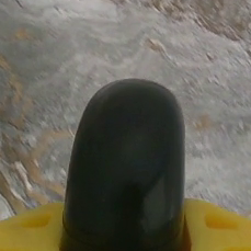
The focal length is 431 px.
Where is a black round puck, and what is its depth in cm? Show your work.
Pixel: (125, 172)
Edges: (65, 200), (182, 205)
Size in the image = sqrt((182 - 65)**2 + (205 - 200)**2) = 117 px
Real size ~ 1.9 cm
Depth = focal length * real size / size in the image = 431 * 1.9 / 117 = 7.0 cm
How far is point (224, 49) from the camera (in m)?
0.196
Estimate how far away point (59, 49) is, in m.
0.151
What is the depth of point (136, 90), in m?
0.077
